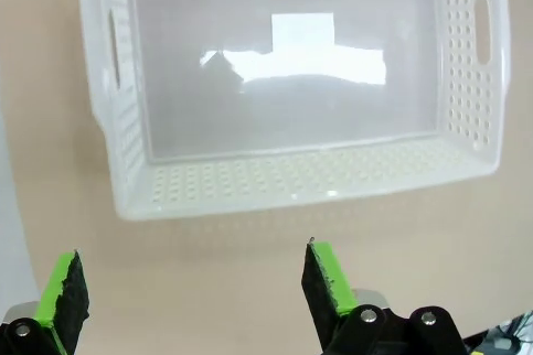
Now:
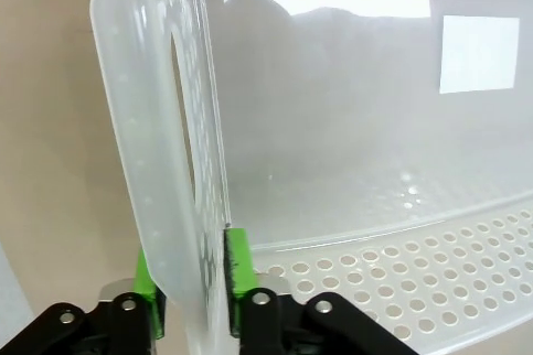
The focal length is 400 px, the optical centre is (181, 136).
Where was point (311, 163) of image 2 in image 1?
[195, 105]
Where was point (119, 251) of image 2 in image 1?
[84, 163]
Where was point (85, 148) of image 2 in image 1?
[69, 93]
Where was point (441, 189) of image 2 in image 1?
[288, 128]
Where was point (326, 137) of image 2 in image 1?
[202, 88]
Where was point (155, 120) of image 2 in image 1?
[99, 43]
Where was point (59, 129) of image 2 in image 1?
[56, 82]
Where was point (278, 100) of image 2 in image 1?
[173, 66]
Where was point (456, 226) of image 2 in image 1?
[304, 155]
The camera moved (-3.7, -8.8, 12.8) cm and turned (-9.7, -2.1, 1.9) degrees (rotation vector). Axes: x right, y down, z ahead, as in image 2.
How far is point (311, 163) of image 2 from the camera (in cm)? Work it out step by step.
Same point in image 1: (195, 105)
Lens distortion: small
With the camera's turn undone = (195, 105) rotated by (9.7, 2.1, -1.9) degrees = (208, 34)
Disparity in y = 34 - 163 = -129 px
Pixels from centre = 34 - 136 = -102 px
Depth = (focal length * move down - pixels from centre * move ahead) / disparity = (400 * (-8.8) - (-102) * 12.8) / (-129) = (-3520 - (-1305.6)) / (-129) = -2214.4 / (-129) = 17.2 cm
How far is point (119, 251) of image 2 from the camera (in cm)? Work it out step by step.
Same point in image 1: (84, 163)
Lens distortion: small
With the camera's turn undone = (84, 163) rotated by (9.7, 2.1, -1.9) degrees = (99, 98)
Disparity in y = 98 - 251 = -153 px
Pixels from centre = 98 - 136 = -38 px
Depth = (focal length * move down - pixels from centre * move ahead) / disparity = (400 * (-8.8) - (-38) * 12.8) / (-153) = (-3520 - (-486.4)) / (-153) = -3033.6 / (-153) = 19.8 cm
